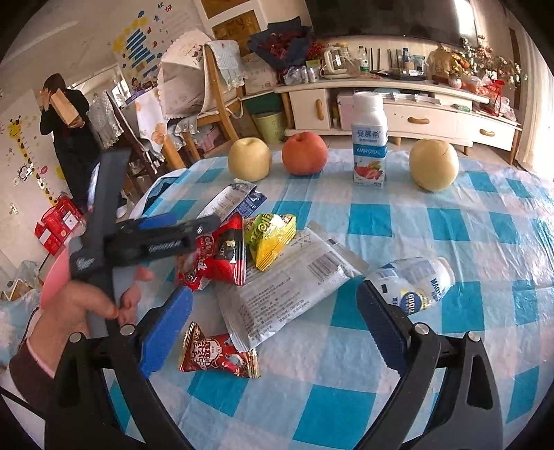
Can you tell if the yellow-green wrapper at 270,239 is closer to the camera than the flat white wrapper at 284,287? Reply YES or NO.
NO.
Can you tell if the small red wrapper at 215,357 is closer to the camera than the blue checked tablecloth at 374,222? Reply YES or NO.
YES.
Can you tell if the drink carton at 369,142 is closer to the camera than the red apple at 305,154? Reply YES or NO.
YES.
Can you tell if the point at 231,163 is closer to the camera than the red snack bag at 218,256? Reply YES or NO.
NO.
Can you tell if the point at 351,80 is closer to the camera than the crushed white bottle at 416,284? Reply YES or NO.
NO.
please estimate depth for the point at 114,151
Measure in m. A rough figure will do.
0.13
